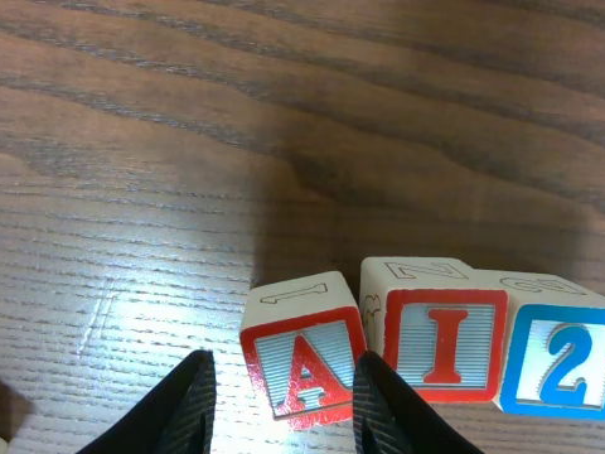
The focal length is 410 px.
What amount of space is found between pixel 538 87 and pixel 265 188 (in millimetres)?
84

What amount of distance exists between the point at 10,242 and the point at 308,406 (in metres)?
0.101

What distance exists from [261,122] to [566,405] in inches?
4.27

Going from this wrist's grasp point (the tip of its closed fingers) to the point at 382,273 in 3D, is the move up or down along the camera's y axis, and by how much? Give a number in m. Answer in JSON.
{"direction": "up", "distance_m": 0.022}

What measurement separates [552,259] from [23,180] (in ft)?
0.535

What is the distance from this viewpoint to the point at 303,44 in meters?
0.115

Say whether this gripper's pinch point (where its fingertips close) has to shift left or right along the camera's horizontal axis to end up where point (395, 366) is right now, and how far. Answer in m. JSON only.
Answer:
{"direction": "right", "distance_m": 0.029}

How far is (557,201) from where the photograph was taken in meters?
0.127

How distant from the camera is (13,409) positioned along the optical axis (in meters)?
0.129

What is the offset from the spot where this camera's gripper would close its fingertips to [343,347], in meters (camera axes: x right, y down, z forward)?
(0.016, -0.006, 0.002)

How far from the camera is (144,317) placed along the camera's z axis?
0.414ft

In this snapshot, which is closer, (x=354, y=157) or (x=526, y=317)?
(x=526, y=317)

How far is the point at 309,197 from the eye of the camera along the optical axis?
0.403 feet

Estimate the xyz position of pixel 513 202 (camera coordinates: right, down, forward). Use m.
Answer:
(0.063, -0.007, 0.126)

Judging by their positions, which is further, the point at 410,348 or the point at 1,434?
the point at 1,434

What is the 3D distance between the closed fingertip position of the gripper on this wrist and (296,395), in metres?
0.008

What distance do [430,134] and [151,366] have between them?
0.112m

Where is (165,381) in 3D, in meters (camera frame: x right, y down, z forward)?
(-0.025, 0.029, 0.074)

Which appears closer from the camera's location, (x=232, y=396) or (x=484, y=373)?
(x=484, y=373)

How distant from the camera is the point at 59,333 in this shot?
0.126 meters

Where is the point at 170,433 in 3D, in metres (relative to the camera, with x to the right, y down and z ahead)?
(-0.021, 0.032, 0.062)

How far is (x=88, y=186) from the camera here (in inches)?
4.67

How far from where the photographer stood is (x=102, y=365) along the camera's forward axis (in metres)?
0.128

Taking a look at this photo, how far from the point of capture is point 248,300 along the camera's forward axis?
113 millimetres
